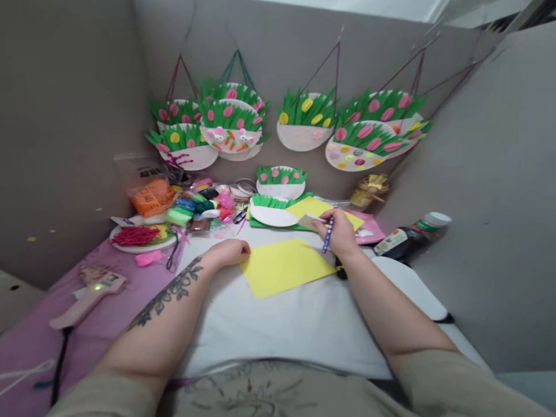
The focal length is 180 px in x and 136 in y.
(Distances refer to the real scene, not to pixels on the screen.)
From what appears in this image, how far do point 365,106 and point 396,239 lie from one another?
456 millimetres

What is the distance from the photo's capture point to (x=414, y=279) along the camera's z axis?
486mm

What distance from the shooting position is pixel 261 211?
1.863ft

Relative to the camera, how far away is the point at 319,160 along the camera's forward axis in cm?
66.5

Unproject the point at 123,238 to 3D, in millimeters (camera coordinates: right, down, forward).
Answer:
(-337, 87, 353)

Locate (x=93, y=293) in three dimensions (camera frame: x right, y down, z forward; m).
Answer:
(-0.320, 0.198, 0.276)

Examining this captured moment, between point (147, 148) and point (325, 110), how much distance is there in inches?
20.59

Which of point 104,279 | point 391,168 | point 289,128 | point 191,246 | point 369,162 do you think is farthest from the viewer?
point 391,168

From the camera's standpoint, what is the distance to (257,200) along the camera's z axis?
615mm

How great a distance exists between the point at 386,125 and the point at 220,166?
0.508 metres

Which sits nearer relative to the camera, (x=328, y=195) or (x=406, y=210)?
(x=406, y=210)

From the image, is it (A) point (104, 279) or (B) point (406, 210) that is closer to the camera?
(A) point (104, 279)

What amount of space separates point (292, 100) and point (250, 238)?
1.601 feet

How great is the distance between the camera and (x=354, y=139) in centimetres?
53.2

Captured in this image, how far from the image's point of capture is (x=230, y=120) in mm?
485

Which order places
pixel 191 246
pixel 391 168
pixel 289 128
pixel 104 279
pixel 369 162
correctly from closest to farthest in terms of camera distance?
pixel 104 279, pixel 191 246, pixel 289 128, pixel 369 162, pixel 391 168

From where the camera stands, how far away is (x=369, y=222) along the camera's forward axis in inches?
27.11

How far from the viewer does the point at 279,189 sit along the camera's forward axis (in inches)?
25.63

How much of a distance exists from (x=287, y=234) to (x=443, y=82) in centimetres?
61.9

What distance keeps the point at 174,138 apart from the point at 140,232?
0.348 meters

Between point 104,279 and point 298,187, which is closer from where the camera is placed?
point 104,279

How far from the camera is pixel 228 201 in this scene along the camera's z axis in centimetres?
54.2

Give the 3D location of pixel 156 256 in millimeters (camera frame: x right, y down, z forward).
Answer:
(-274, 144, 375)
